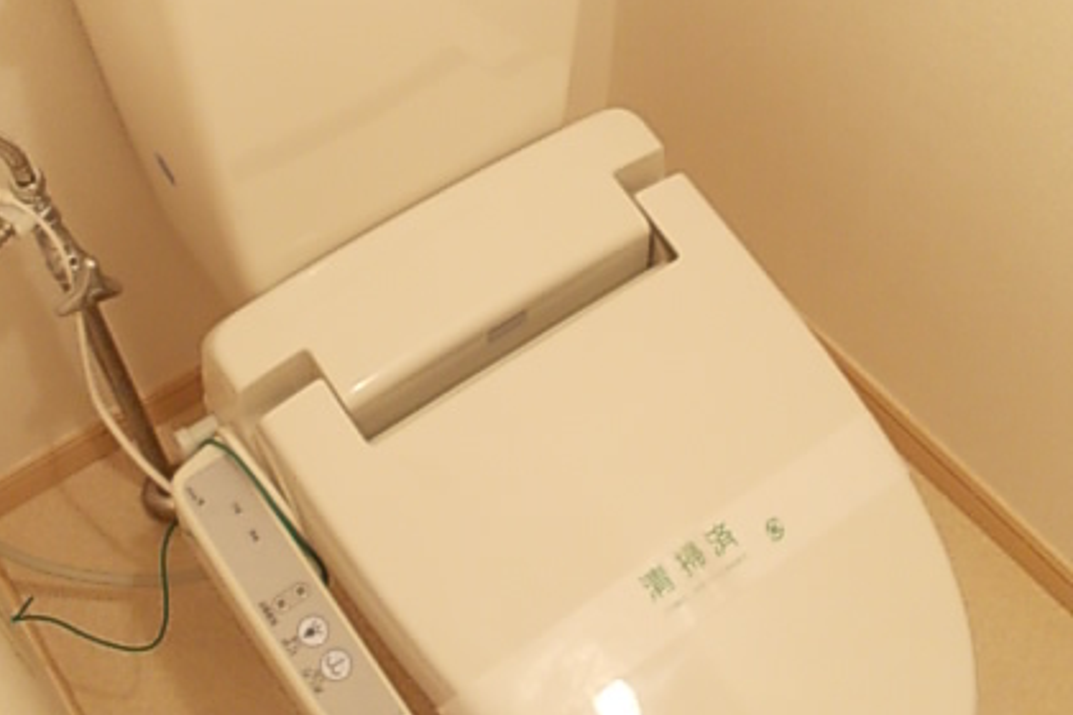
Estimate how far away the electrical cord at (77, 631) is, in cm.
104.6
